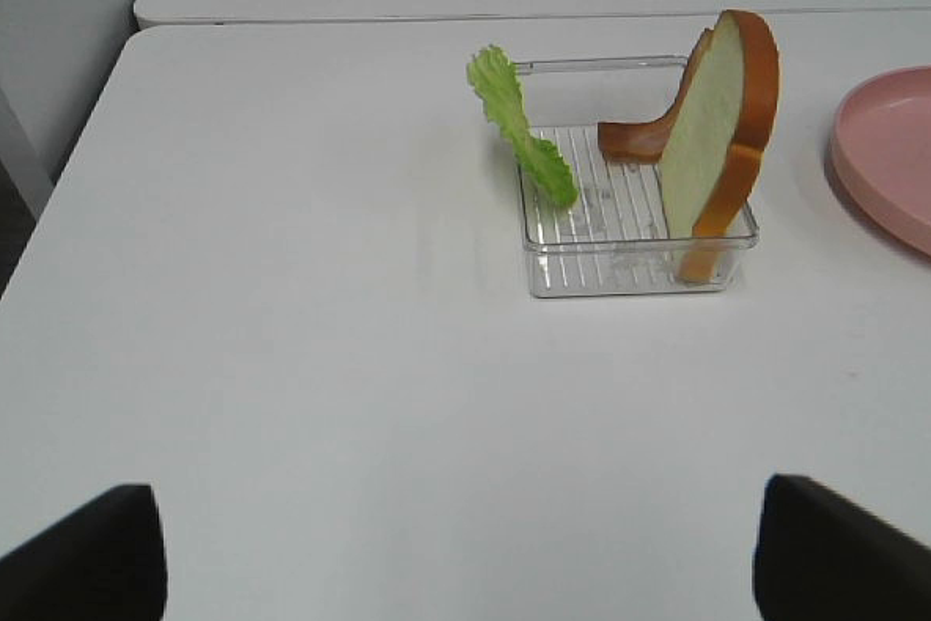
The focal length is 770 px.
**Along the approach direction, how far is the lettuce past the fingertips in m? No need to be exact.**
0.43 metres

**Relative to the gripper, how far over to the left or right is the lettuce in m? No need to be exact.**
0.03 metres right

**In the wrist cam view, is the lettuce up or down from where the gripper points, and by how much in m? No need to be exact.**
0.05 metres up

